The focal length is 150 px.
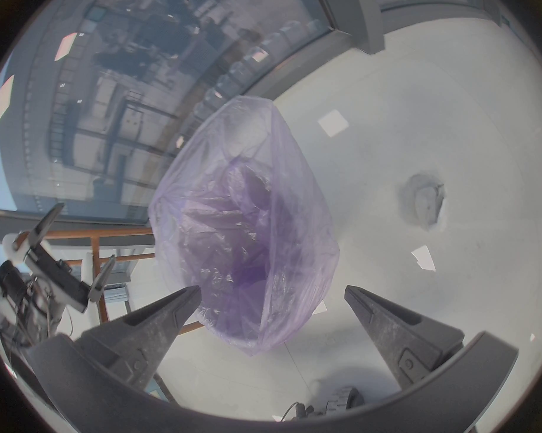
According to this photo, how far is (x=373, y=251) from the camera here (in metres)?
0.274

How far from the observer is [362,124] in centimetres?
30.3

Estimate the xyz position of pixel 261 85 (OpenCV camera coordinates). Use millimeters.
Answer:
(-32, -440, 420)

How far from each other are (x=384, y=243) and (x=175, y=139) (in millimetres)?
812

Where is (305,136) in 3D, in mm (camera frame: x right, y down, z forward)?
(94, -218, 381)

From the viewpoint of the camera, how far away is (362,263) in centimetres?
28.3

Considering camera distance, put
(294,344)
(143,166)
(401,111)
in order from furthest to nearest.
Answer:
(143,166) → (294,344) → (401,111)

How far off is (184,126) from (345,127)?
59.8 centimetres

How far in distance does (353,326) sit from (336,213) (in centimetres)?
26.1

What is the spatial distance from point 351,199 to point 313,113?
0.267 m

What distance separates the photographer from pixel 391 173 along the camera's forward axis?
10.42 inches

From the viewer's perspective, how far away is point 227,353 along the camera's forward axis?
48.1 centimetres

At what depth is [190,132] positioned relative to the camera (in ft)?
1.859

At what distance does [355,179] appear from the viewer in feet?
1.007

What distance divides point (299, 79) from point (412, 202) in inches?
19.81

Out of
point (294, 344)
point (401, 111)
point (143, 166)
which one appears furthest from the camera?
point (143, 166)

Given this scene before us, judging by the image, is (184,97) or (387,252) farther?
(184,97)

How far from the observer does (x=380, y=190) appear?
10.87 inches

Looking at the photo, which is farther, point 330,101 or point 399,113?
point 330,101

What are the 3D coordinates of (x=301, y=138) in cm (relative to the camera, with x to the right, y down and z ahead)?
(8.4, -21.3, 38.7)

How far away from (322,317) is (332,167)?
1.176 ft

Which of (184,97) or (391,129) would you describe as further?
(184,97)

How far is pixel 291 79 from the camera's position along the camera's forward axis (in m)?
0.405
